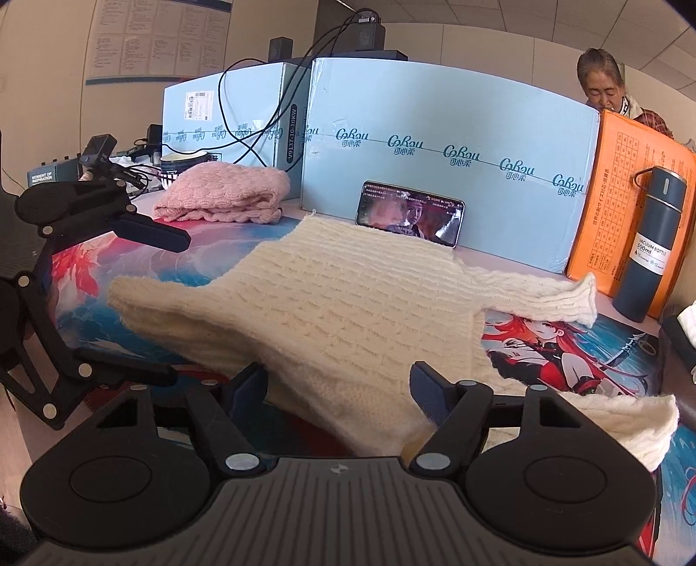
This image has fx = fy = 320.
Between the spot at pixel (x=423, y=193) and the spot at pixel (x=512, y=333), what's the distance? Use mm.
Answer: 275 millimeters
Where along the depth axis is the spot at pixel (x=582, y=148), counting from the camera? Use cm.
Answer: 34.7 centimeters
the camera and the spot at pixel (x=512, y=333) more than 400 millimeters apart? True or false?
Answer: False
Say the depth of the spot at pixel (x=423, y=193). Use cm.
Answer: 46.5 centimeters
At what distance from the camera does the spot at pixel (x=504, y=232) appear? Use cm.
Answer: 44.8 centimeters
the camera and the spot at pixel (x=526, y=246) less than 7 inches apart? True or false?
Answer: False
